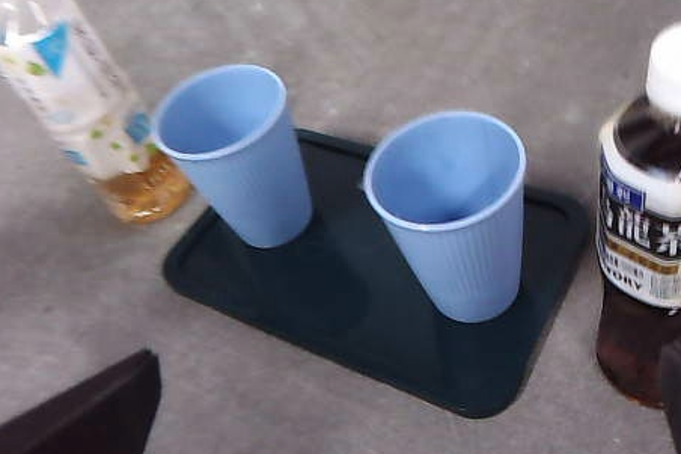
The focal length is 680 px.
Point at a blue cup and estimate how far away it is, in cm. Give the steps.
Location: (223, 124)
Endpoints: (189, 79), (311, 217)
Span in the image = sqrt((311 - 189)**2 + (217 - 79)**2) = 184 px
Real span ~ 12.0 cm
Depth = focal length * real span / span in the image = 680 * 12.0 / 184 = 44.3 cm
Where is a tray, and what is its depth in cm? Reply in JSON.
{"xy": [338, 291], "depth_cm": 43.4}
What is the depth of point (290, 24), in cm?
64.8
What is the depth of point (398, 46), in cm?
59.5
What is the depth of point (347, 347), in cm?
40.6
